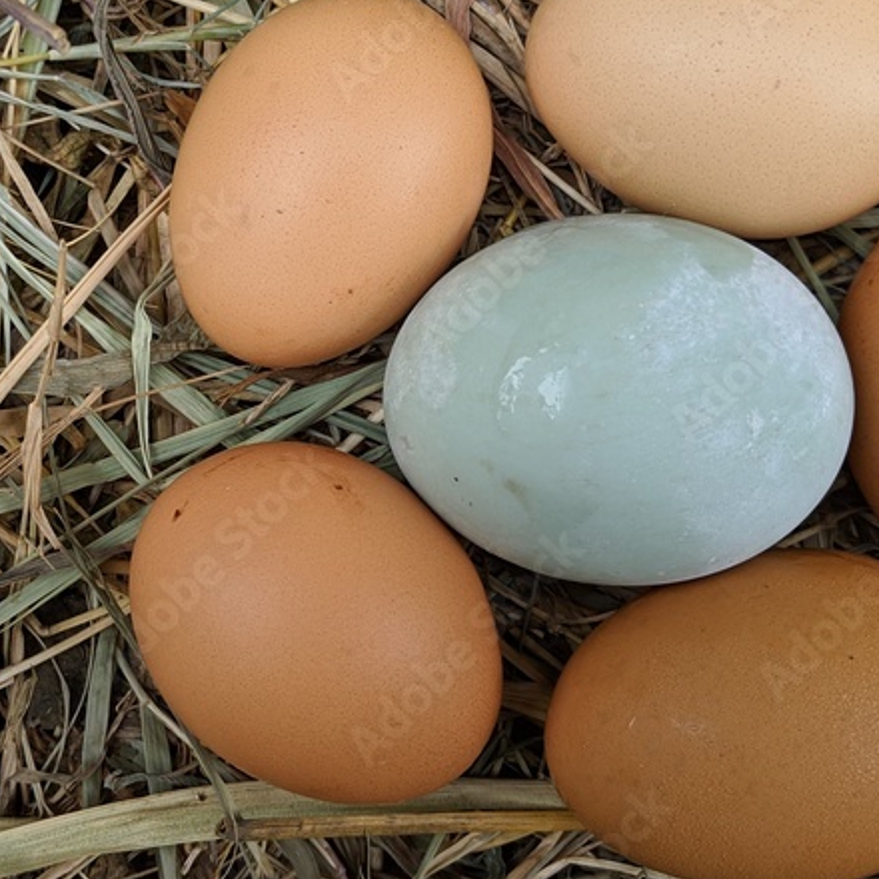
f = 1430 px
Question: will need to grip the pale blue egg @ 618,398, how wide is it
Answer: approx. 44 millimetres

Question: Between the pale blue egg @ 618,398 and the brown egg @ 778,724, how far is it?
Answer: approx. 45 millimetres

